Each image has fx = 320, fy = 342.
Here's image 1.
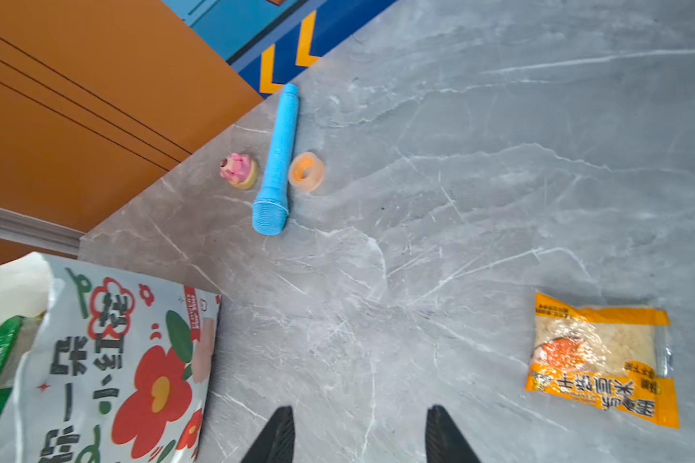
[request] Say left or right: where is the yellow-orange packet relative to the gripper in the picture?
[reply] Right
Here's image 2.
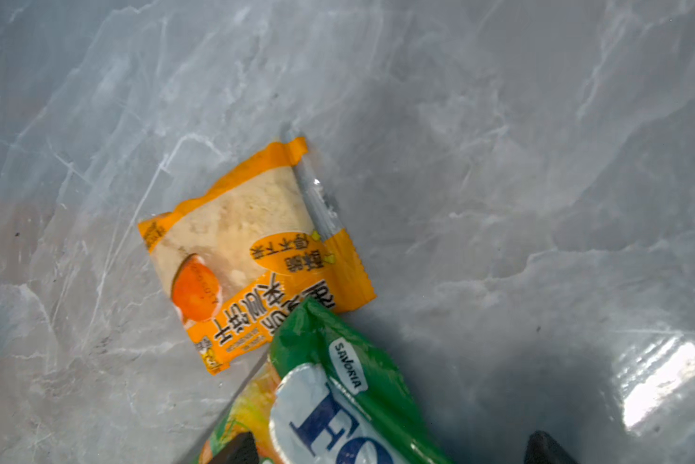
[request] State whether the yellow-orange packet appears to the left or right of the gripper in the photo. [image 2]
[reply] Left
